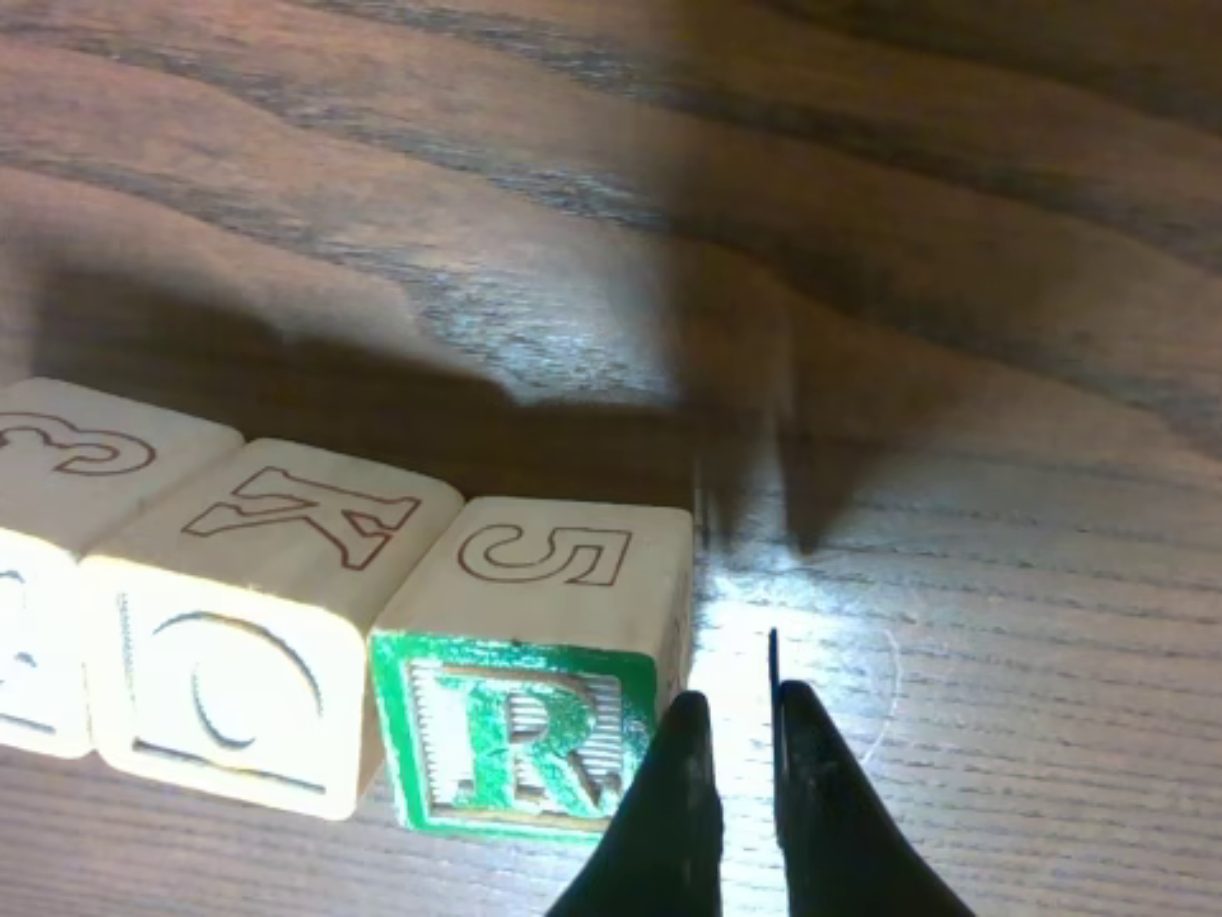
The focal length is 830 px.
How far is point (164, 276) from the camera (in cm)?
10.1
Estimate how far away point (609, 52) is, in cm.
8.7
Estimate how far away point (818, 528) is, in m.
0.11
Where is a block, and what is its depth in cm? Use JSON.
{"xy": [240, 584], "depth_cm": 8.4}
